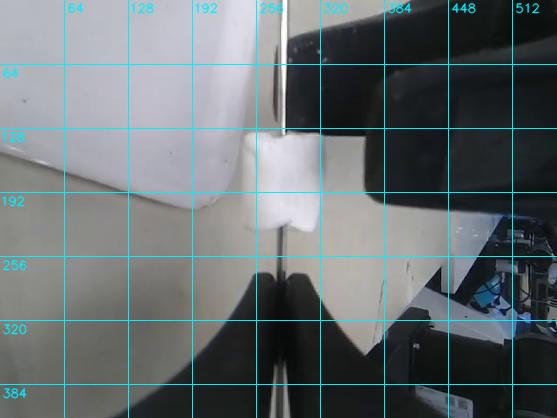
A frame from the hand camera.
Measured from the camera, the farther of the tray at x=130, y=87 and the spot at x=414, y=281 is the spot at x=414, y=281.
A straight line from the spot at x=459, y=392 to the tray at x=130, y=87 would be 46 centimeters long.
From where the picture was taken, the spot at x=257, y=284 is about 11 centimeters away.
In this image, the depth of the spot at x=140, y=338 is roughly 19 centimeters.
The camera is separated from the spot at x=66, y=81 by 15 centimeters.
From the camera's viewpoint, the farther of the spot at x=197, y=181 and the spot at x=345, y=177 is the spot at x=345, y=177.
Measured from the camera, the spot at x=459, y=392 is 46 centimeters away.
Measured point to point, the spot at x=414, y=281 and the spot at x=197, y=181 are 46 centimeters apart.
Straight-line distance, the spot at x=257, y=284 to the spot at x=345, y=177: 28 centimeters.
